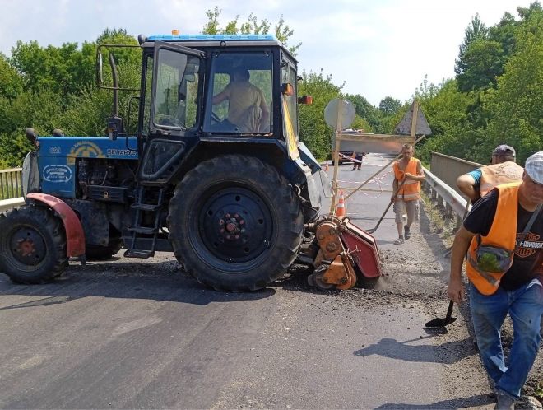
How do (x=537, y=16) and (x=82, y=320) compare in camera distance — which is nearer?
(x=82, y=320)

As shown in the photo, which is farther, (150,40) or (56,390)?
(150,40)

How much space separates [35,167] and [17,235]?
1.03m

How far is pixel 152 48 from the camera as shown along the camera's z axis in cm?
655

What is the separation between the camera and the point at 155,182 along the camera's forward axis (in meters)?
6.70

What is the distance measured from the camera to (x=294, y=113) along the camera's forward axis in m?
7.75

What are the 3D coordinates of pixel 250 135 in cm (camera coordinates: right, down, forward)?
(-24, -79, 645)

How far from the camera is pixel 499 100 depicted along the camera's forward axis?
1048 inches

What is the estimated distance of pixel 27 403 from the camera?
148 inches

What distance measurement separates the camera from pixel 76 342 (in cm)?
482

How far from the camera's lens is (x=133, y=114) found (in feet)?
23.2

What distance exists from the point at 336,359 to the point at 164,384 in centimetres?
138

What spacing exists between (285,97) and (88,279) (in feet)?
10.6

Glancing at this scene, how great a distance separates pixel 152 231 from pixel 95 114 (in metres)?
18.2

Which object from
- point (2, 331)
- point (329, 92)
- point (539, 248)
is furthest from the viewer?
point (329, 92)

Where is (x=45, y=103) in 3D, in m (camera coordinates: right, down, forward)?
(-14.13, -6.36, 35.66)

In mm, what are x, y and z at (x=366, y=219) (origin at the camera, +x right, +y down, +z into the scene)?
(2139, 324, 12828)

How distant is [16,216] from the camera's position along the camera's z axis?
6.69 m

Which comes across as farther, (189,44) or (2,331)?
(189,44)

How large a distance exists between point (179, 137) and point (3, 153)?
99.5 ft

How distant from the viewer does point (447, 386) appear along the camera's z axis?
13.5 feet

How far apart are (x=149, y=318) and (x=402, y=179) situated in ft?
20.7

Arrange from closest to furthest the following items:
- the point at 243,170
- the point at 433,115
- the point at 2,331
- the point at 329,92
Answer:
the point at 2,331 < the point at 243,170 < the point at 329,92 < the point at 433,115
